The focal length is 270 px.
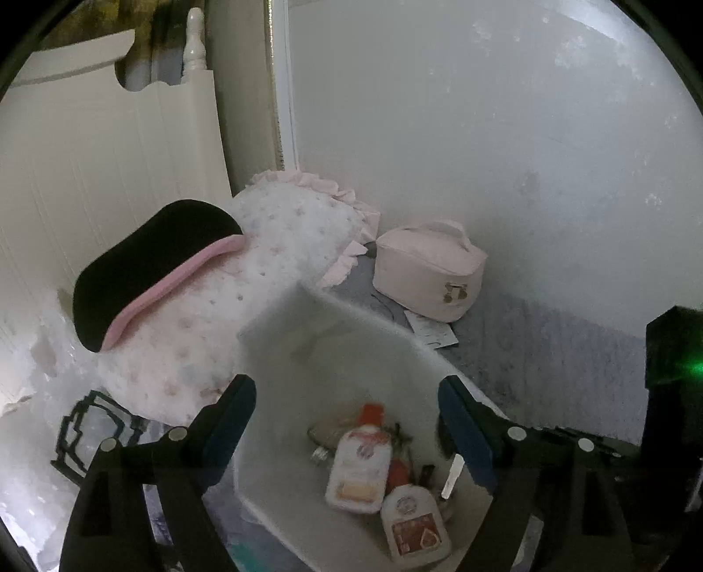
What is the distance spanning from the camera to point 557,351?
0.40m

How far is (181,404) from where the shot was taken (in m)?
0.29

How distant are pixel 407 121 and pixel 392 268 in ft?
0.99

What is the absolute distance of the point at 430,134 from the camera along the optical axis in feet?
1.43

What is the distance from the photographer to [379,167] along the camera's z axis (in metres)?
0.53

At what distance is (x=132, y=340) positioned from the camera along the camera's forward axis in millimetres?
298

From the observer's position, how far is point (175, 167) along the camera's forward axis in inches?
18.40

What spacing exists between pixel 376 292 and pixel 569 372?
1.363ft

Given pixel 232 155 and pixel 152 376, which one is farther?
pixel 232 155

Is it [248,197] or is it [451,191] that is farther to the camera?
[248,197]

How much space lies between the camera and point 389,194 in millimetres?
561

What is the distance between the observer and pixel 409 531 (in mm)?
201

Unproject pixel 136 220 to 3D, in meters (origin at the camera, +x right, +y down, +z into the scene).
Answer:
(-0.456, -0.184, 0.430)

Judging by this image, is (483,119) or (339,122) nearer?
(483,119)

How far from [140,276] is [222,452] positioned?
1.245 feet

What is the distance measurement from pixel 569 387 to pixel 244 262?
2.067 ft

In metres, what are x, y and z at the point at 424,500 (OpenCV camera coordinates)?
(0.081, 0.206, 0.226)

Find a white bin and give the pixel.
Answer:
(334, 335)
